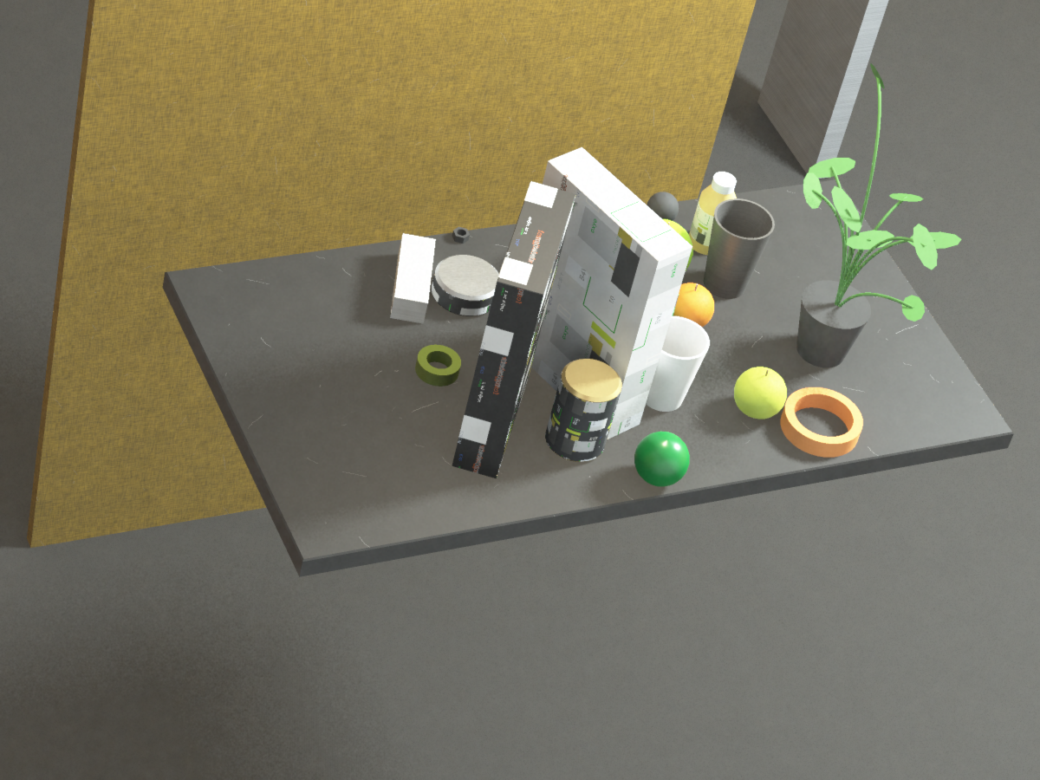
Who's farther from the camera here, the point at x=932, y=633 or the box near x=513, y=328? The point at x=932, y=633.
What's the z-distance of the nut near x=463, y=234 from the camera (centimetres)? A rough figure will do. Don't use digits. Four hundred nine centimetres.
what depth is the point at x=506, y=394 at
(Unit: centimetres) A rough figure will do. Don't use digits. Three hundred sixty-nine centimetres.
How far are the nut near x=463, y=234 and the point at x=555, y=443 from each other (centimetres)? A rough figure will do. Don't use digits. Forty centimetres.
